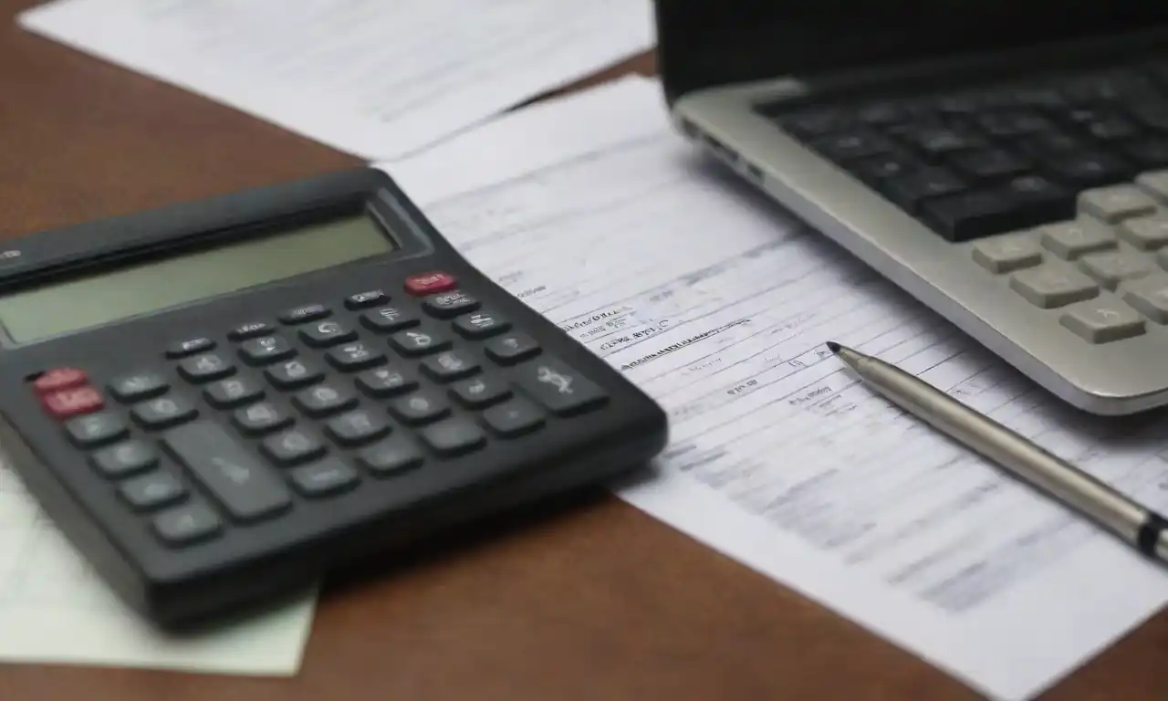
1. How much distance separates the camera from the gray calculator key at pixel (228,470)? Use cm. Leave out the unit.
39.7
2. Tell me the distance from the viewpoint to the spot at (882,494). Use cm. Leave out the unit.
42.8
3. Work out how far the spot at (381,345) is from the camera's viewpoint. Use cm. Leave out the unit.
44.5
